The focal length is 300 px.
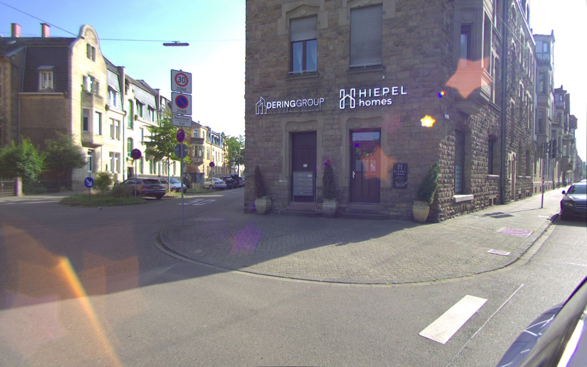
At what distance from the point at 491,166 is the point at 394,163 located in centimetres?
967

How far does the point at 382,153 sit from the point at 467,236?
3.74 m

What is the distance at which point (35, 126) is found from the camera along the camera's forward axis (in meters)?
27.5

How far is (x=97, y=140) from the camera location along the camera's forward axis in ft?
98.5

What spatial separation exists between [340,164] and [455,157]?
13.4 feet

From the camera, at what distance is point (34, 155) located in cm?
2273

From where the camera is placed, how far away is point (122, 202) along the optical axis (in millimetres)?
16464

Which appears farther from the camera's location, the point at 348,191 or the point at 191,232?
the point at 348,191

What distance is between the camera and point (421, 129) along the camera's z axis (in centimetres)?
990

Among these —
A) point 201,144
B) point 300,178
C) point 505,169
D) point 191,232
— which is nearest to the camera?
point 191,232

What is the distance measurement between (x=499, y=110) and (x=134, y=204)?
2004cm

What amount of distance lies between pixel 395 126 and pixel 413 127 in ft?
1.83

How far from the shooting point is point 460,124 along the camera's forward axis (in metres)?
12.1

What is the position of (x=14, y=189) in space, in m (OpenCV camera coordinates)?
(-19.61, 0.65, 21.65)

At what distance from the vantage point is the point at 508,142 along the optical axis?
16.7 metres

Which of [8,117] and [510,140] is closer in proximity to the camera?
[510,140]

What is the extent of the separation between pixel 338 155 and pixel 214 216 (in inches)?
196

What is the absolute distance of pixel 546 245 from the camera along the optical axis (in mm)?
6980

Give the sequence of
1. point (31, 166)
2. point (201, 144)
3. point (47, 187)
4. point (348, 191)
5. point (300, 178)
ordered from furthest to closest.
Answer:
point (201, 144) → point (47, 187) → point (31, 166) → point (300, 178) → point (348, 191)

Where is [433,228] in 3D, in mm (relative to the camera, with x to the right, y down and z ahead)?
(4041, 1323, 8553)

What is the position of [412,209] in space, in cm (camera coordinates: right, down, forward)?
(403, 91, 997)

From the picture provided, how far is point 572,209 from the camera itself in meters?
11.7

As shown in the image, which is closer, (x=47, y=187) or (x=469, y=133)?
(x=469, y=133)
